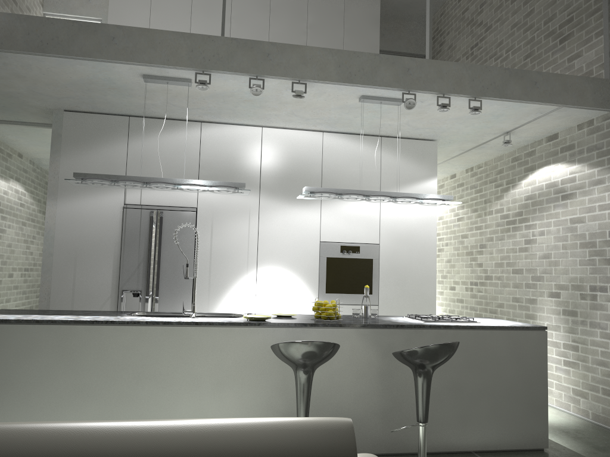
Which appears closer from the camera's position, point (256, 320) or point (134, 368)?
point (134, 368)

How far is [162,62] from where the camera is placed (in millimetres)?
4298

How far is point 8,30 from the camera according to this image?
410 centimetres

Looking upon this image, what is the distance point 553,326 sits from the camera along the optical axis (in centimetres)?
575

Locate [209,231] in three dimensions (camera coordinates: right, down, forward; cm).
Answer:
(-104, 4, 573)

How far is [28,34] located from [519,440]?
5.00 meters

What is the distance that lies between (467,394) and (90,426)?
9.74ft

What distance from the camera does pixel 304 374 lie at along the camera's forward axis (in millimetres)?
3416

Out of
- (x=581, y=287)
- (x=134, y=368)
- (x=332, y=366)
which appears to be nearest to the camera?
(x=134, y=368)

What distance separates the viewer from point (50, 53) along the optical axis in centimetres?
414

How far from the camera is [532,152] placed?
6.28 meters

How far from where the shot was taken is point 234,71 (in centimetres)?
440

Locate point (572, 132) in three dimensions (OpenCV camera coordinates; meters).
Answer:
(2.84, -1.01, 5.59)

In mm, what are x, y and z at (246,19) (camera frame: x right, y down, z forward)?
(-911, -3242, 8203)

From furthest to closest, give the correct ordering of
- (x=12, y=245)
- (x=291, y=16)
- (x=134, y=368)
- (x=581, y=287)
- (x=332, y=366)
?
1. (x=291, y=16)
2. (x=12, y=245)
3. (x=581, y=287)
4. (x=332, y=366)
5. (x=134, y=368)

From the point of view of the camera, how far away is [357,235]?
603 cm

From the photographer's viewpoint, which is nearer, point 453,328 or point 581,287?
point 453,328

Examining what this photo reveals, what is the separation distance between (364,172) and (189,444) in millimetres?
4420

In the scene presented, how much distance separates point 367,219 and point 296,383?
2955 mm

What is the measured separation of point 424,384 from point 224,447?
70.8 inches

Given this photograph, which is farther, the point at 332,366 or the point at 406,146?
the point at 406,146

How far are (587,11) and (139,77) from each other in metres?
4.54

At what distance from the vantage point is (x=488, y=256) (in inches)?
281
